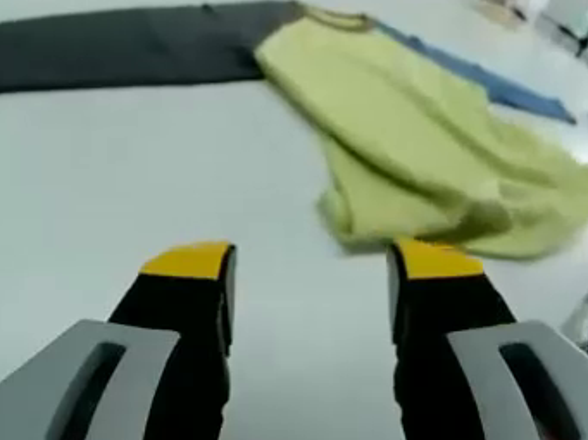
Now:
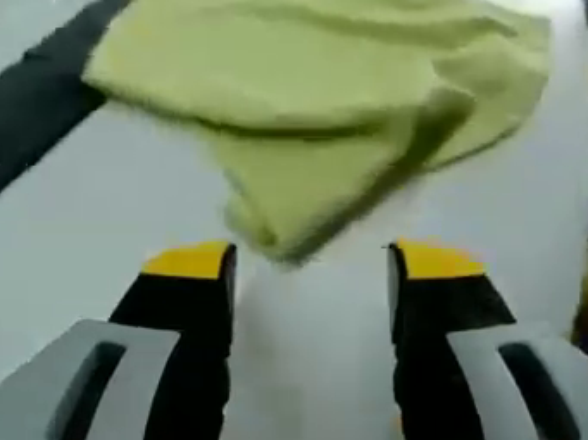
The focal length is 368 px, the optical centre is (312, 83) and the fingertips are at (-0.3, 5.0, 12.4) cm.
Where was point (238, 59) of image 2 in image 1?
[369, 108]
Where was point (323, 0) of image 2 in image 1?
[445, 102]
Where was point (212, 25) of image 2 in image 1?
[359, 74]
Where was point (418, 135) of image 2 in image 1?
[466, 222]
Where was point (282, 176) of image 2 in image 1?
[369, 195]
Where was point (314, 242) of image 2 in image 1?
[370, 248]
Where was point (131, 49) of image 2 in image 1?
[294, 54]
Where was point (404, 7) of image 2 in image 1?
[498, 138]
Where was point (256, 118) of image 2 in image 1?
[368, 150]
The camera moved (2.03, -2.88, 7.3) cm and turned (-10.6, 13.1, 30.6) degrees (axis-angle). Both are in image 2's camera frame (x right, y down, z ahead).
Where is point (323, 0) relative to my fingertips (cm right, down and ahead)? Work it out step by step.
Match in image 1: (445, 102)
Lens distortion: too large to triangulate
Estimated depth: about 33.7 cm
Right of the camera = (x - centre x) * depth / focal length = (323 - 312) * 33.7 / 368 = 1.0 cm
Down from the camera = (y - centre y) * depth / focal length = (0 - 83) * 33.7 / 368 = -7.6 cm
Offset = (right, down, depth) - fingertips = (1.0, -7.6, 33.7) - (-0.3, 5.0, 12.4) = (1.3, -12.6, 21.3) cm
Between the fingers? no
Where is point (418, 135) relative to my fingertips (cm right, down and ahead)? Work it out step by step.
Match in image 1: (466, 222)
Lens distortion: large, but it has little effect on this depth
With the camera's turn undone = (466, 222) rotated by (10.6, -13.1, -30.6) degrees = (401, 78)
Parallax in y = 78 - 135 = -57 px
Pixels from centre = 78 - 83 = -5 px
Depth = (focal length * move down - pixels from centre * move ahead) / parallax = (368 * (-2.88) - (-5) * 7.3) / (-57) = (-1059.84 - (-36.5)) / (-57) = -1023.34 / (-57) = 18.0 cm
Right of the camera: about 5.3 cm
Down from the camera: about 2.6 cm
Offset = (right, down, depth) - fingertips = (5.3, 2.6, 18.0) - (-0.3, 5.0, 12.4) = (5.6, -2.4, 5.6) cm
Between the fingers? no
